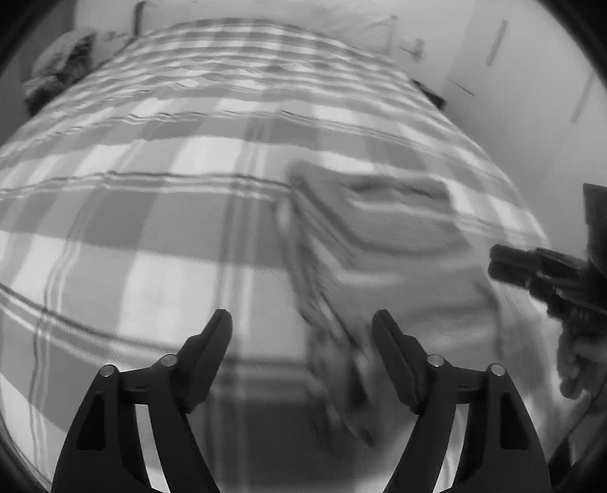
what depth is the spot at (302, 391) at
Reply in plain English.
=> Relative to the camera, the spot at (302, 391) sits at a depth of 131 mm.
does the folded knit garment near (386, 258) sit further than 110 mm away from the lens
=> Yep.
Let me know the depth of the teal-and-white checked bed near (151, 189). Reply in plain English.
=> The camera is separated from the teal-and-white checked bed near (151, 189) by 194 mm.
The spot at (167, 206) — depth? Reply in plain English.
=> The spot at (167, 206) lies at roughly 187 mm from the camera.
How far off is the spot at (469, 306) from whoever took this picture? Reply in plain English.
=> Judging by eye, the spot at (469, 306) is 185 mm from the camera.
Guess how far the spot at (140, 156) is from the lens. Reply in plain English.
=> Along the camera's viewing axis, the spot at (140, 156) is 218 mm out.
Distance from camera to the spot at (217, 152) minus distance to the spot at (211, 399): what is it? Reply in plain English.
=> In this image, the spot at (217, 152) is behind the spot at (211, 399) by roughly 123 mm.
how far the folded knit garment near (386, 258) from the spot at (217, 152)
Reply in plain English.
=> The distance from the folded knit garment near (386, 258) to the spot at (217, 152) is 213 mm.
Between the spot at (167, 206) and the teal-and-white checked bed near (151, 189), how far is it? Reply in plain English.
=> The segment joining the teal-and-white checked bed near (151, 189) and the spot at (167, 206) has a length of 35 mm.
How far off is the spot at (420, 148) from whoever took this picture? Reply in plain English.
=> The range from the camera to the spot at (420, 148) is 348 mm.
